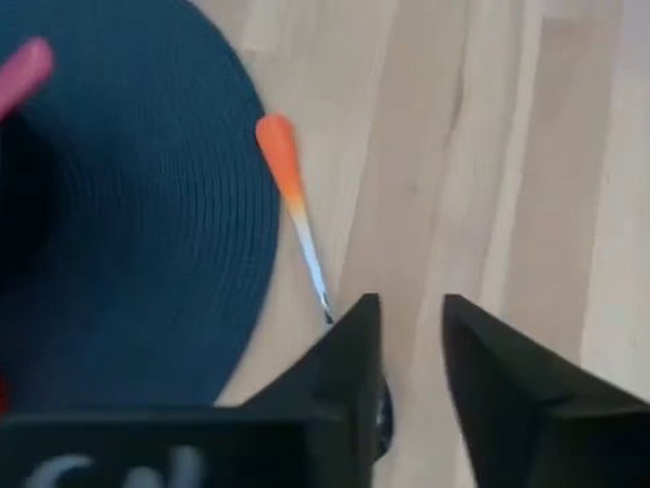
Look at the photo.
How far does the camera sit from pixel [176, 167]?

25.2 cm

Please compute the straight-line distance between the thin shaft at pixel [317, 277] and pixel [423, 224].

6.5 cm

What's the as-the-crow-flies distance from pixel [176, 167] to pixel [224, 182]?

2.8 cm

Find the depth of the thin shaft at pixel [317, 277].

24.0 cm

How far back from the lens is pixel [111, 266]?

25.3 cm

